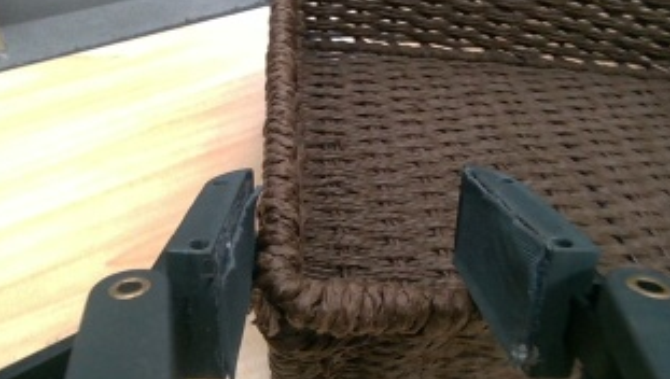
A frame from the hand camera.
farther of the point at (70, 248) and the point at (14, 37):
The point at (14, 37)
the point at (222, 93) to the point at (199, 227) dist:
10 inches
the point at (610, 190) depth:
11 inches
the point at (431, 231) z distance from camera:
10 inches
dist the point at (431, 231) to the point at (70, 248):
7 inches
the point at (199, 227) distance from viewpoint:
3 inches
